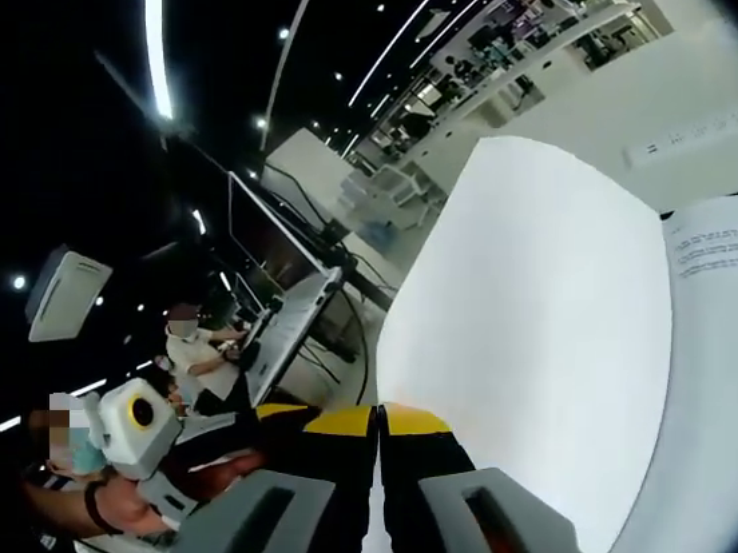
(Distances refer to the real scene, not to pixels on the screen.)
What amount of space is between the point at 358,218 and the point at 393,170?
52.13 inches

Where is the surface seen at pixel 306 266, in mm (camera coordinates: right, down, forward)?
(-108, -18, 482)

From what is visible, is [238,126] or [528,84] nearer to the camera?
[238,126]

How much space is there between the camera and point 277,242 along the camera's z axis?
489mm

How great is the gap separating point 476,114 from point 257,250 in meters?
2.501

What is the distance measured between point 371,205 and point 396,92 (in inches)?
99.68

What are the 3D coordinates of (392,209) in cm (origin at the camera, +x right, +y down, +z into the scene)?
(29.5, -85.6, 350.1)

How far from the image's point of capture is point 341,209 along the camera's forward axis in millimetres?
4245

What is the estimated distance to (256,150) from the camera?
395.5 cm

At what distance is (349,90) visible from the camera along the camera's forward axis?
4.337 metres

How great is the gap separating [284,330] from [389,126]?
4.921 m

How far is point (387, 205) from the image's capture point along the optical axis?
3514 mm

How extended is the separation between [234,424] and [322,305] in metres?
0.264

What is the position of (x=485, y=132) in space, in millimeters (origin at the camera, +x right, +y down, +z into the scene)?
(1082, -1347, 2227)

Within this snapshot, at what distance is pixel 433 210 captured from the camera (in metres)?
3.135

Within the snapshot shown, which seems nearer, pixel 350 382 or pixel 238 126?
pixel 350 382

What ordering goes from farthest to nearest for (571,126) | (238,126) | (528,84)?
(528,84) > (238,126) > (571,126)

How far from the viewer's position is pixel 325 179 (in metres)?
4.303

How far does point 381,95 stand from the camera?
14.564ft

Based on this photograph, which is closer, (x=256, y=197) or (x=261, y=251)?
(x=256, y=197)

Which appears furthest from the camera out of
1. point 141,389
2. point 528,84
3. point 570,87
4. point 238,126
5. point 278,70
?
point 528,84

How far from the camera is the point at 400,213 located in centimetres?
346.2

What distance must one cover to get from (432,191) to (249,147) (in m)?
2.901
